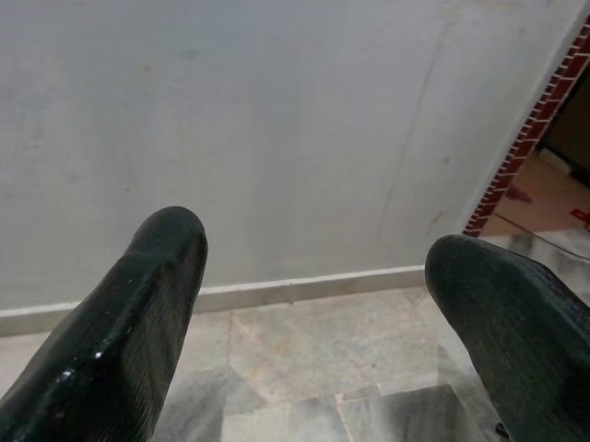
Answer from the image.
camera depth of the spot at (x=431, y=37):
722 mm
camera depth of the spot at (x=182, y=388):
862 mm
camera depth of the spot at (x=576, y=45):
795 mm
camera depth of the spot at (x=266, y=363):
938 mm
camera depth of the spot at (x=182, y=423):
812 mm
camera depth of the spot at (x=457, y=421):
905 mm
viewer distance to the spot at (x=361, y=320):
1081 mm
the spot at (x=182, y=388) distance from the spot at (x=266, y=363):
204 mm
